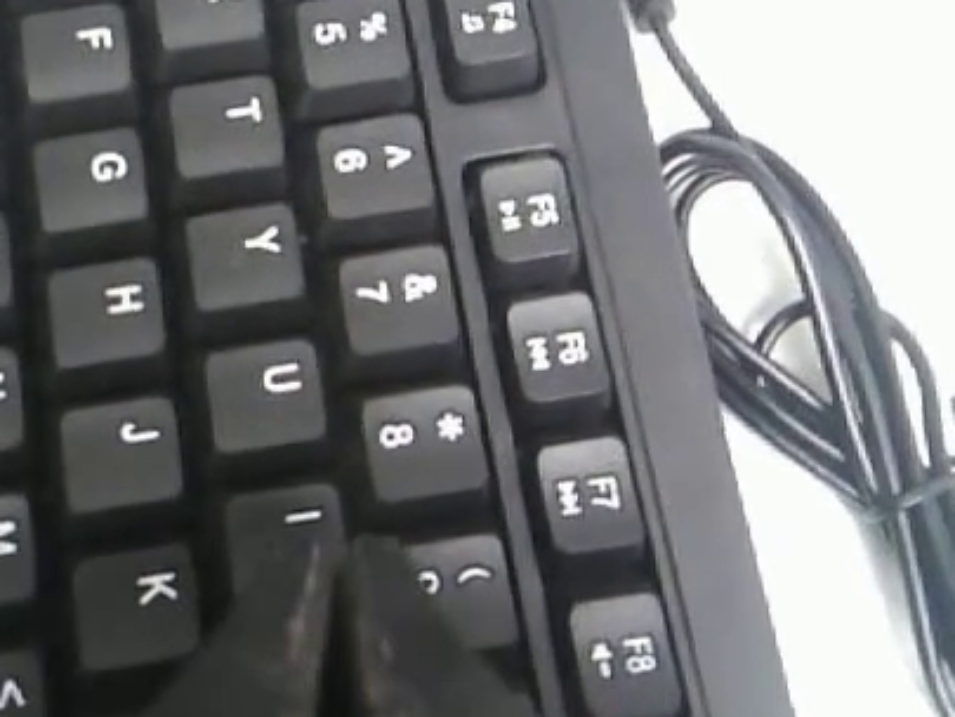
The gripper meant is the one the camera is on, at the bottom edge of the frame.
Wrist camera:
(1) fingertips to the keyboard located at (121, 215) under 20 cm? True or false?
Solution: True.
